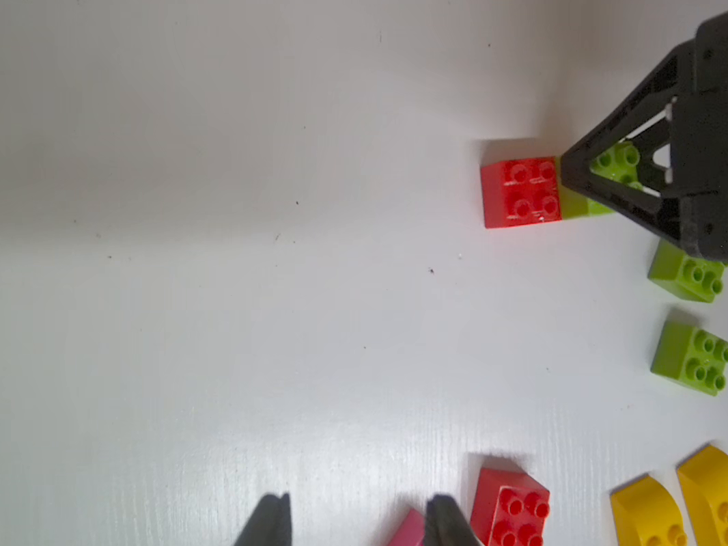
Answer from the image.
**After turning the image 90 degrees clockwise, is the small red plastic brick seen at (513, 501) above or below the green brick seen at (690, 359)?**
Above

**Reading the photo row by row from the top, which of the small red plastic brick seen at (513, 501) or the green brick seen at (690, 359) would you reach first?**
The green brick

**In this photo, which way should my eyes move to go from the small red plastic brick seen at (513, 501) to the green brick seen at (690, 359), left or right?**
Right

